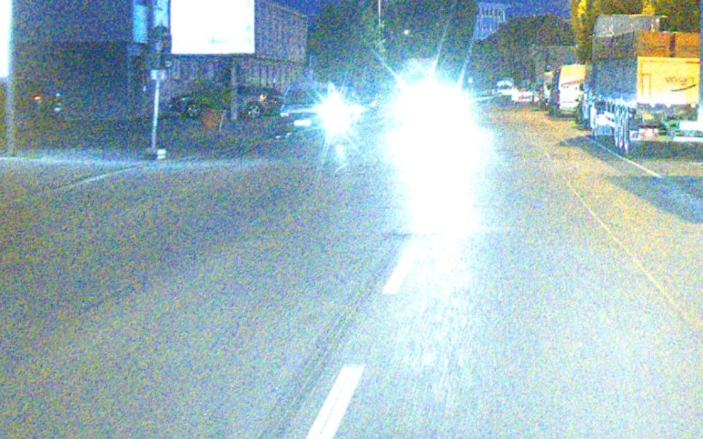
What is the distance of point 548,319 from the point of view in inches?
380

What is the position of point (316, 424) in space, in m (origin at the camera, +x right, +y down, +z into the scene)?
(-0.15, 0.88, 6.84)

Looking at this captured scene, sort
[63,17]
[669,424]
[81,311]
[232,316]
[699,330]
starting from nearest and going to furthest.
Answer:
[669,424] → [699,330] → [232,316] → [81,311] → [63,17]

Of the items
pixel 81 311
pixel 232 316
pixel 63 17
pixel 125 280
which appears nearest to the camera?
pixel 232 316

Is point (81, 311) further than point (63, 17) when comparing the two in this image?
No

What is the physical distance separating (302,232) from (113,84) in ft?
153

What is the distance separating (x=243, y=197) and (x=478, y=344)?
44.1 ft

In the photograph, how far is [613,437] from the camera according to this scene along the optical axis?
6.47m

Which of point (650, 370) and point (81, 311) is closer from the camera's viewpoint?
point (650, 370)

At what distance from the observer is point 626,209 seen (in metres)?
18.5

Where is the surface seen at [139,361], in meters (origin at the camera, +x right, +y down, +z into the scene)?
(-1.16, 0.74, 8.51)

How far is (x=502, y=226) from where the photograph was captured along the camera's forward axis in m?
16.2

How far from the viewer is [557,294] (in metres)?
10.8

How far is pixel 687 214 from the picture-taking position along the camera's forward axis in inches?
697

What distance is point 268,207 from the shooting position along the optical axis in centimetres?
2036

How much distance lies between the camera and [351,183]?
80.5ft

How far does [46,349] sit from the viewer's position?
9.10 m

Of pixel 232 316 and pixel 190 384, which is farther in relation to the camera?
pixel 232 316

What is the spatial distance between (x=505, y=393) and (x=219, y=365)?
1.72 meters

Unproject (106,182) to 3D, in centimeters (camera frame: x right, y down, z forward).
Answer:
(-438, -68, 2742)

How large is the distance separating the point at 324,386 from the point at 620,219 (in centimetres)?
1005

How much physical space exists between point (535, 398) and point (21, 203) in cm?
1686

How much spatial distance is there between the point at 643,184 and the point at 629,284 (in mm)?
12483
